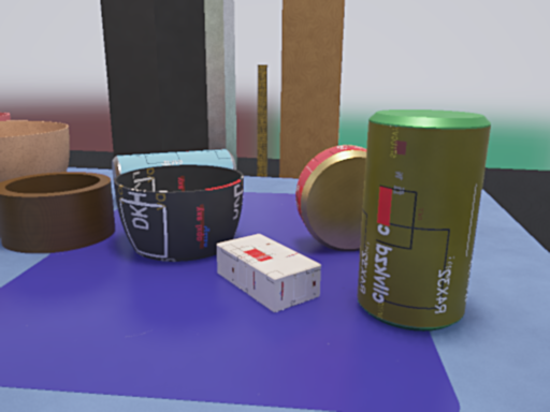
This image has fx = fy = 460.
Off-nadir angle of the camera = 74 degrees
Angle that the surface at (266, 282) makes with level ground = 89 degrees
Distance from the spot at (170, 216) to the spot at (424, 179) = 19 cm
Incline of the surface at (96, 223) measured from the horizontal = 90 degrees
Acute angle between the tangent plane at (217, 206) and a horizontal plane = 87 degrees
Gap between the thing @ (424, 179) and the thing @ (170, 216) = 11 cm
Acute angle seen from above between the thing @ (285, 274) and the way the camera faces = 36 degrees
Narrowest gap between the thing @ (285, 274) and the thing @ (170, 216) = 2 cm
